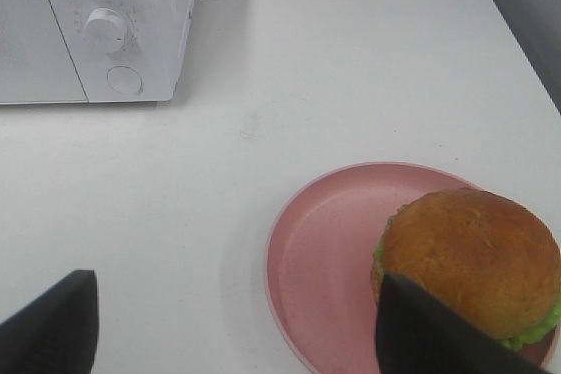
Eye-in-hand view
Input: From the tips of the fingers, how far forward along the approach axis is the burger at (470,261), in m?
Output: 0.138 m
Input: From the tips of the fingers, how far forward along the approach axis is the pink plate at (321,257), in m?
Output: 0.247 m
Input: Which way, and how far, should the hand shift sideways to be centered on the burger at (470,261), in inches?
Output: right 5.1 in
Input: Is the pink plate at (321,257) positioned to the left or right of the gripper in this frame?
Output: right
